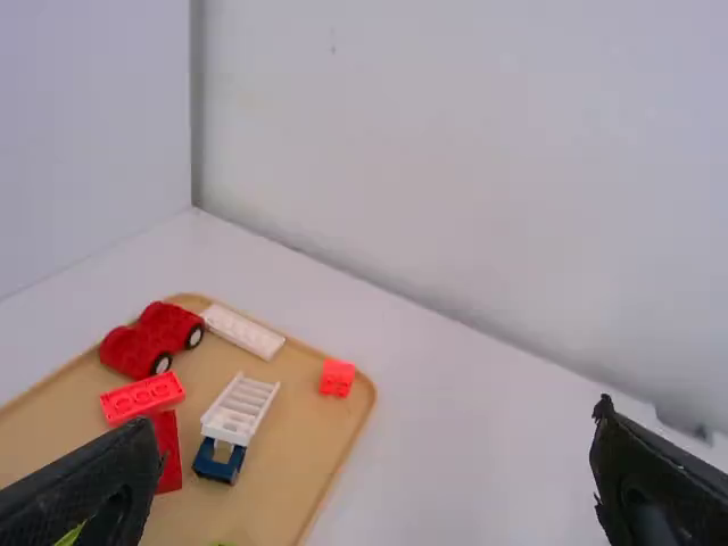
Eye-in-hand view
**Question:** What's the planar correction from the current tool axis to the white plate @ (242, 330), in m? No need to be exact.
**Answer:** The sideways and vertical offset from the gripper's axis to the white plate @ (242, 330) is 0.14m to the left and 0.20m down.

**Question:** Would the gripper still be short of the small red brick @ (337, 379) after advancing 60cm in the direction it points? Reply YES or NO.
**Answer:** NO

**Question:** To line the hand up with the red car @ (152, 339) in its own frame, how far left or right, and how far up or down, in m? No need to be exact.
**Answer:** The sideways and vertical offset from the gripper's axis to the red car @ (152, 339) is 0.21m to the left and 0.17m down.

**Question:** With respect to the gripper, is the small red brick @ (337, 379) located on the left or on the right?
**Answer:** Should be left.

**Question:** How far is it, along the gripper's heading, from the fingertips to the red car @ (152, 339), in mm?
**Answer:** Approximately 288mm.

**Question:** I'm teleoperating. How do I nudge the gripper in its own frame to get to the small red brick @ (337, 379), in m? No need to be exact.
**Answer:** Using the gripper's own axes, the move from the fingertips to the small red brick @ (337, 379) is 0.04m to the left, 0.21m down and 0.28m forward.

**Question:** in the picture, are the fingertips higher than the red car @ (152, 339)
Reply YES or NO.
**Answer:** NO.

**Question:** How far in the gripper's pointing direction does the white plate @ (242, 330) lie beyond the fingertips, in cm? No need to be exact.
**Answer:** Estimated 34cm.

